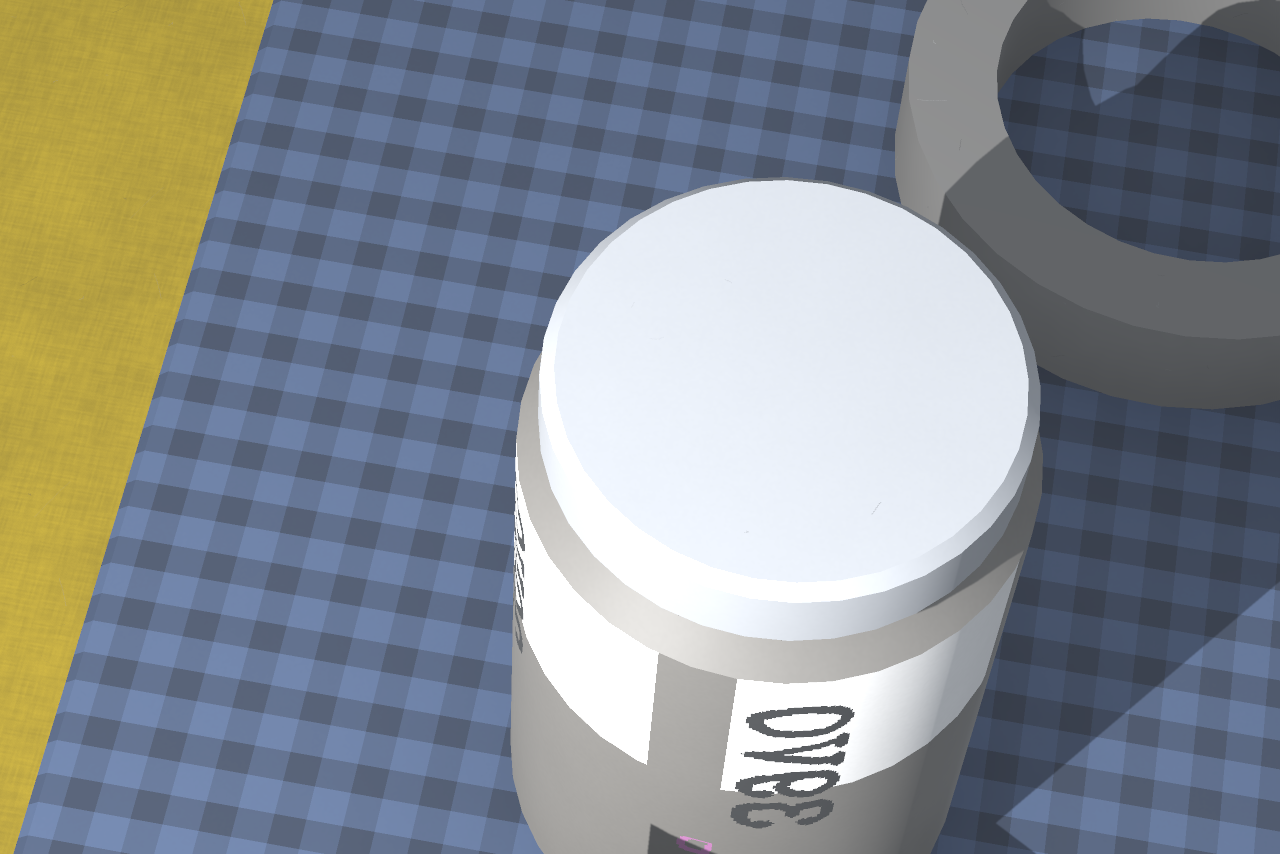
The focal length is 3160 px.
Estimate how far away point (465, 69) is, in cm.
62.5
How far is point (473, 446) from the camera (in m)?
0.580
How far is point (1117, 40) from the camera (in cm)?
63.6
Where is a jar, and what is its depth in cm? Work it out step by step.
Pixel: (766, 527)
Edge pixels: (515, 512), (1034, 522)
Size in pixels = √((1034 - 515)² + (522 - 512)²) = 519 px
Real size ≈ 7.4 cm
Distance = focal length × real size / size in pixels = 3160 × 7.4 / 519 = 45.1 cm
